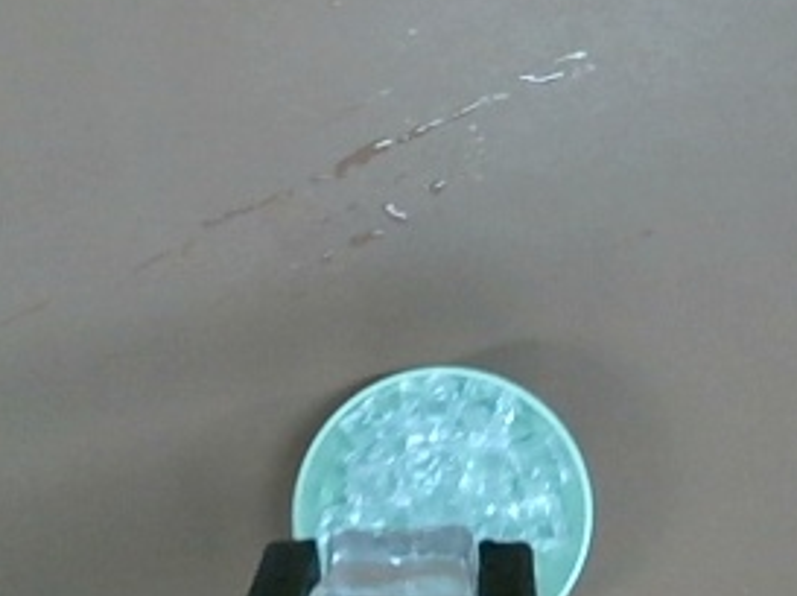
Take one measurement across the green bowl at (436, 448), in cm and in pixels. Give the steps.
True size ≈ 12.9 cm
Edges: (322, 431), (591, 520)
Apparent size = sqrt((591 - 322)^2 + (520 - 431)^2) = 283 px
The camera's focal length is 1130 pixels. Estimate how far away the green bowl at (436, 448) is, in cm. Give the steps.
Distance from the camera = focal length * true size / apparent size = 1130 * 12.9 / 283 = 51.5 cm
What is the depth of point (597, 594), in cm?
56.6
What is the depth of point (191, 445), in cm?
55.6
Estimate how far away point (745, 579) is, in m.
0.57
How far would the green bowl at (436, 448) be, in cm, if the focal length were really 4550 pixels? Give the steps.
Distance from the camera = focal length * true size / apparent size = 4550 * 12.9 / 283 = 207.4 cm
